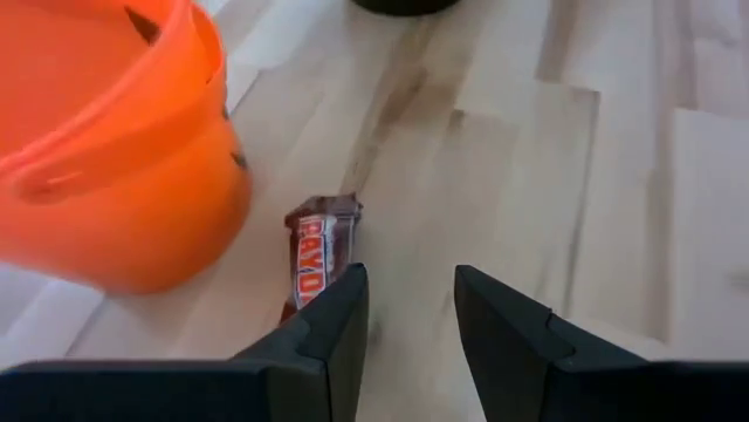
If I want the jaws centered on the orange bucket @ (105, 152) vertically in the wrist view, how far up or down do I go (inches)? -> up: 1.4 inches
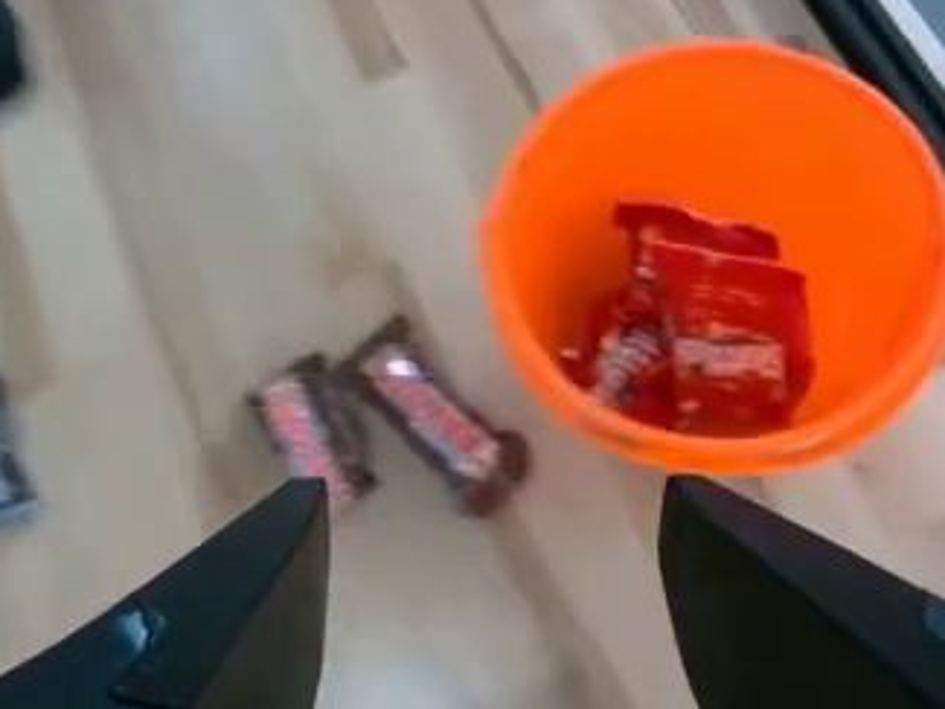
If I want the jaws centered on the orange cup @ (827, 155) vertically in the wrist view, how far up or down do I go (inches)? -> up: 0.3 inches
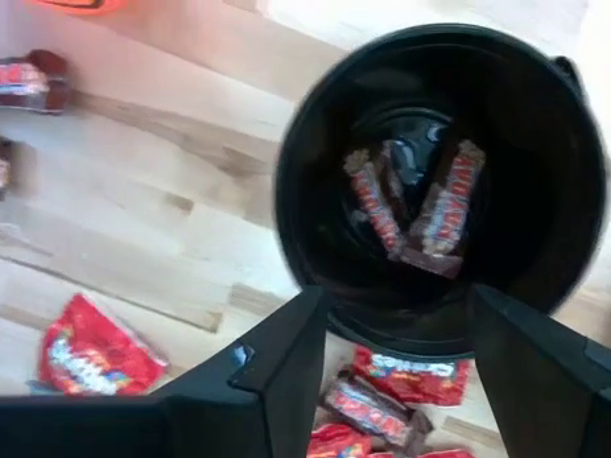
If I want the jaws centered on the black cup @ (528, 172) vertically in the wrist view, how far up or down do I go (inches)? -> up: 0.2 inches
